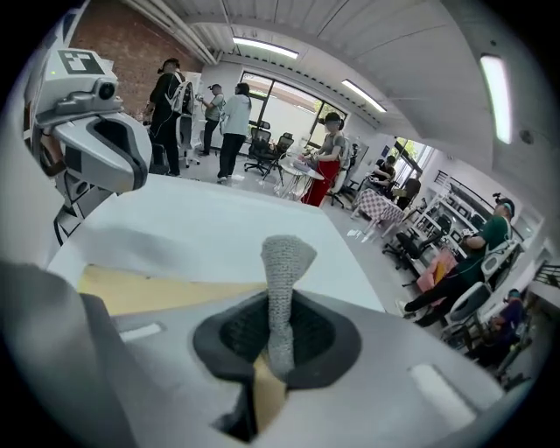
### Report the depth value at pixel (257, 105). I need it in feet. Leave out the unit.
10.2

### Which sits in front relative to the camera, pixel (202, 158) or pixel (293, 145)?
pixel (202, 158)

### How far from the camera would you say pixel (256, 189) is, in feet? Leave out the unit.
8.1

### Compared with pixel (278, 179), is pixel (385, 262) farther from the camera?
No.

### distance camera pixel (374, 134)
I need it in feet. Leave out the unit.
11.8

